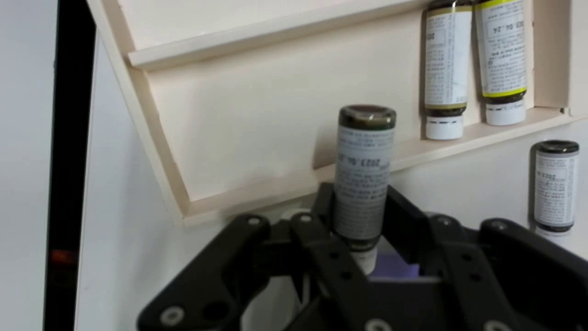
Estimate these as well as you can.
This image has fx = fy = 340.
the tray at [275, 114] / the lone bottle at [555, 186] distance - 0.200m
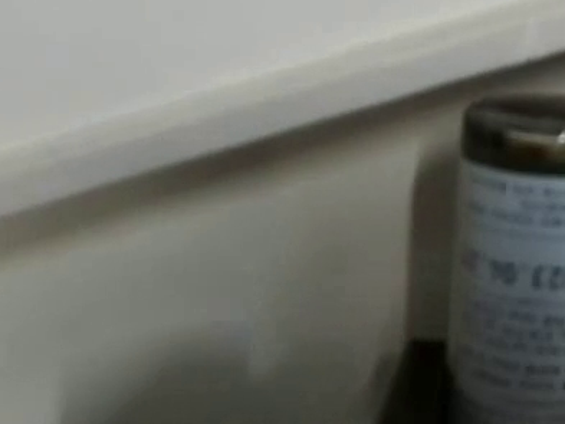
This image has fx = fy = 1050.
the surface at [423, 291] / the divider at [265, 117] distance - 0.050m
